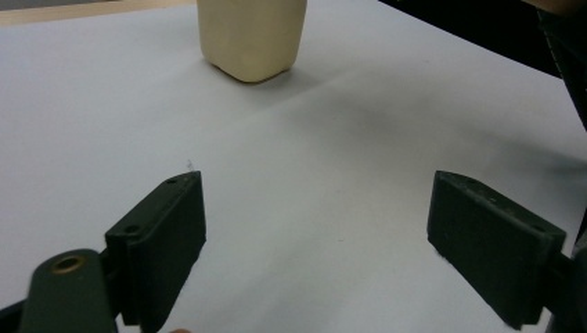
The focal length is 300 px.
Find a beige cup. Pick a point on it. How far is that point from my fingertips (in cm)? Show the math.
Where the fingertips would meet: at (319, 186), depth ≈ 11.4 cm
Beige cup: at (249, 28), depth ≈ 25.6 cm
Ahead = object depth - fingertip depth = 25.6 - 11.4 = 14.2 cm
Right of the fingertips ≈ -4.7 cm
Down from the fingertips ≈ -12.5 cm
Straight-line distance = √(ahead² + right² + down²) = √(14.2² + (-4.7)² + (-12.5)²) = 19.5 cm
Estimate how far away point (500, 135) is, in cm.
31.8
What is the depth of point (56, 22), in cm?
32.8
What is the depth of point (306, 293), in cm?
16.6
